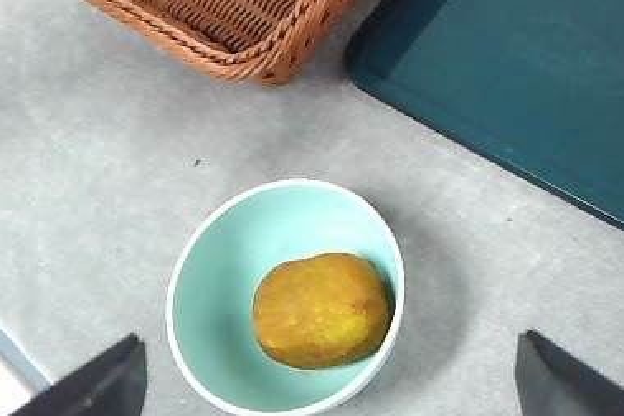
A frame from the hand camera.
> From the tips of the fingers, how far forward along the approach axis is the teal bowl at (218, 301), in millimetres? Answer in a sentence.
The axial distance from the jaws to the teal bowl at (218, 301) is 239 mm.
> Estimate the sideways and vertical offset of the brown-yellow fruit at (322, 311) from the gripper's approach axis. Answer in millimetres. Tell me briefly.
The gripper should go 3 mm left and 119 mm down.
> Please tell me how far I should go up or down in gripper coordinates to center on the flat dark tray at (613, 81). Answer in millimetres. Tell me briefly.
You'd move 28 mm down.
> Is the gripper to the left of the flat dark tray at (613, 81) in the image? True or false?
True.
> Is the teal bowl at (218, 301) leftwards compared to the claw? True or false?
True.
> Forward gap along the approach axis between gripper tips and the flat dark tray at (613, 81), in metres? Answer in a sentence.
The approach-axis offset between the TCP and the flat dark tray at (613, 81) is 0.305 m.
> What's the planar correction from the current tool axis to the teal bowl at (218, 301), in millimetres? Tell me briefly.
Move 58 mm left and 130 mm down.
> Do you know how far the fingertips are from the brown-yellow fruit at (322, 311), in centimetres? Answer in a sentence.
From the end effector fingertips to the brown-yellow fruit at (322, 311) it is 24.1 cm.
